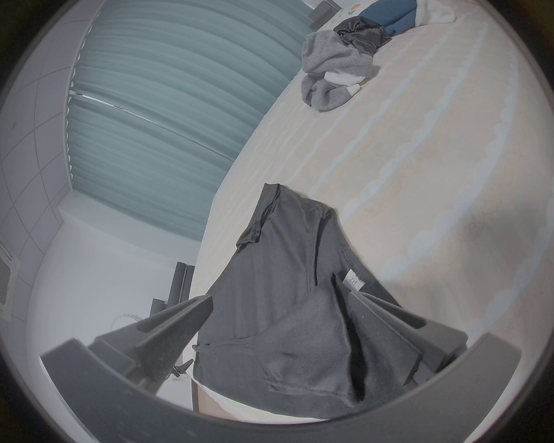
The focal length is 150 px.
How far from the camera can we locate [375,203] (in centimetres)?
13.4

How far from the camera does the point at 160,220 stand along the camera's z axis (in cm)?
200.2

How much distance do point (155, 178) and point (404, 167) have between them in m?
2.208

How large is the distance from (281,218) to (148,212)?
2.525m

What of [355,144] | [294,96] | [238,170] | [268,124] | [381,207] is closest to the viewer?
[381,207]

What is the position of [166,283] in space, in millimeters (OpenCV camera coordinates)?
(-1656, 940, 1845)

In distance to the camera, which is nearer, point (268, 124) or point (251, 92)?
point (268, 124)

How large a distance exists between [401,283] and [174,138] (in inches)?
73.41

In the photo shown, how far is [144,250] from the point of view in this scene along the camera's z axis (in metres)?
1.816

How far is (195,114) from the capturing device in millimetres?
1107

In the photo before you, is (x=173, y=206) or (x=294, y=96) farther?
(x=173, y=206)

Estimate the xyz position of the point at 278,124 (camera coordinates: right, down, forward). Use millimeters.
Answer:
(8, -396, 544)

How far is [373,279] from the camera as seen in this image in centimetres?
10.9

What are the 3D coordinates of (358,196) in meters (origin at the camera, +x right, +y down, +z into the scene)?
(0.092, -0.028, 0.154)

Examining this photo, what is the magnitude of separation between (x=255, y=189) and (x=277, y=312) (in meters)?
0.343

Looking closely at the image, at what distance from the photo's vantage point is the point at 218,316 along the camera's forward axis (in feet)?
1.092

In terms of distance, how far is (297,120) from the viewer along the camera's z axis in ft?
1.247

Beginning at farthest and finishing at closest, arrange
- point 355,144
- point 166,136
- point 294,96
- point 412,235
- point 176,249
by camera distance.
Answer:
point 176,249
point 166,136
point 294,96
point 355,144
point 412,235

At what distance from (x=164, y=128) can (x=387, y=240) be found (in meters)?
1.863

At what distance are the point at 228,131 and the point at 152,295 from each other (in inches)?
92.39

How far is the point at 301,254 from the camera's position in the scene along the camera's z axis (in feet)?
0.620

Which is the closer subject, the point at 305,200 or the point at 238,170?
the point at 305,200

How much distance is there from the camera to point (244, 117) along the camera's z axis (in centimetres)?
120.3
